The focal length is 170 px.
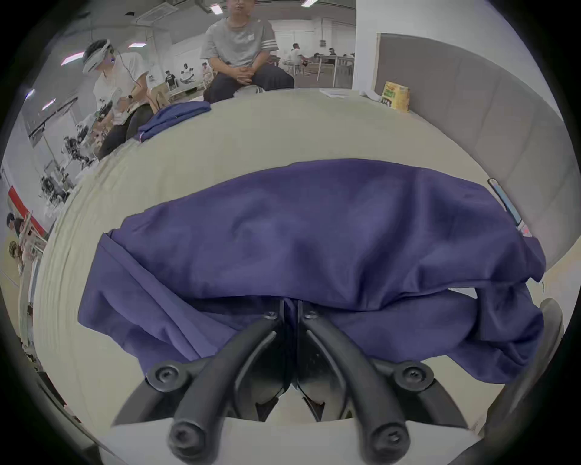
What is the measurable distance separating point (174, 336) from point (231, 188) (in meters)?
0.145

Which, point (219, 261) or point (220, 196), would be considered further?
point (220, 196)

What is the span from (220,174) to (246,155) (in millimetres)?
58

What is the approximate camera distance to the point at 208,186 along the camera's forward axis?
231mm

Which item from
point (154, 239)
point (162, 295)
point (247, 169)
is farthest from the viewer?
point (247, 169)

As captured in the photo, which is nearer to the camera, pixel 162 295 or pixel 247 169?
pixel 162 295

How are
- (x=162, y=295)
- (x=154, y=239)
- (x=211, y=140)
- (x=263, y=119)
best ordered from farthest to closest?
(x=263, y=119) > (x=211, y=140) > (x=154, y=239) > (x=162, y=295)

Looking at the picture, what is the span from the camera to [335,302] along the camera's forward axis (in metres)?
0.120

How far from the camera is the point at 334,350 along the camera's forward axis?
61mm

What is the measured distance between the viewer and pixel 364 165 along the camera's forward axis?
160mm

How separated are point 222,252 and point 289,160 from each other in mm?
183

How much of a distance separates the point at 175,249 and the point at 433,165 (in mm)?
450

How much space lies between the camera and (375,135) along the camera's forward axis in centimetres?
31.0

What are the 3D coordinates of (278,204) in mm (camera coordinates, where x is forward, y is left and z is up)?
(151, 11, 26)

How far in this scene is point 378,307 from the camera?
0.398 feet

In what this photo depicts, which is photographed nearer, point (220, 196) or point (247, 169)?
point (220, 196)

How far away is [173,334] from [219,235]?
0.093 metres

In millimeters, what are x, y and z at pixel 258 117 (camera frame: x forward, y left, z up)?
(380, 85, 304)

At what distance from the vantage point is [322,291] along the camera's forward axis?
12.0cm

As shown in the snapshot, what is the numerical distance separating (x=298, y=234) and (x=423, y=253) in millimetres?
115

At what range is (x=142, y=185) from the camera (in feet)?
0.839

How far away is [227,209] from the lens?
152 mm

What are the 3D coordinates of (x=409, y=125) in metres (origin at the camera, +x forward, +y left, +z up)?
(0.378, -0.366, 0.331)
